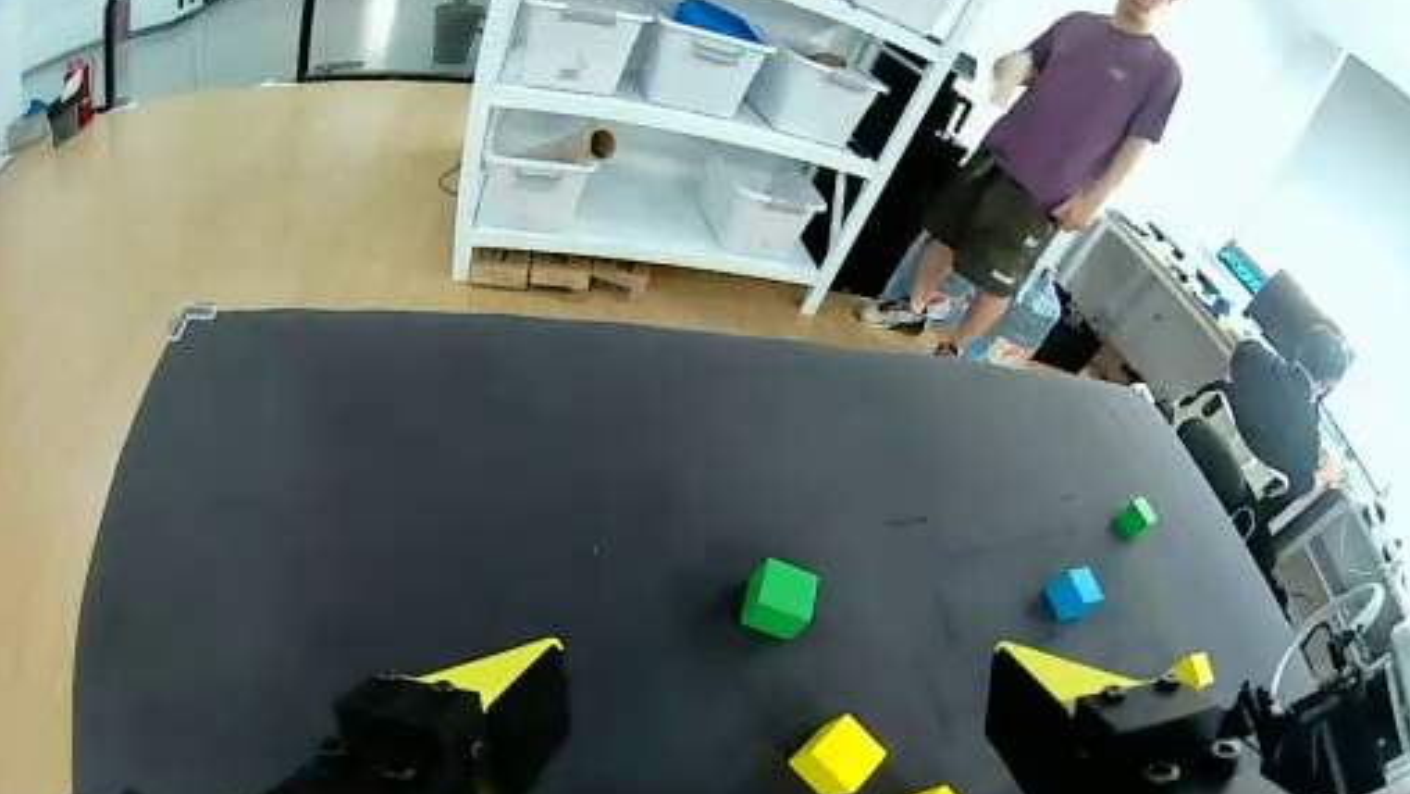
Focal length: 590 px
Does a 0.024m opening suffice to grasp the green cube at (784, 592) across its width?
no
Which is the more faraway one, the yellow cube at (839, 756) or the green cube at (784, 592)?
That's the green cube.
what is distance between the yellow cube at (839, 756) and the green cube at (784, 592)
Best guess: 0.090m.
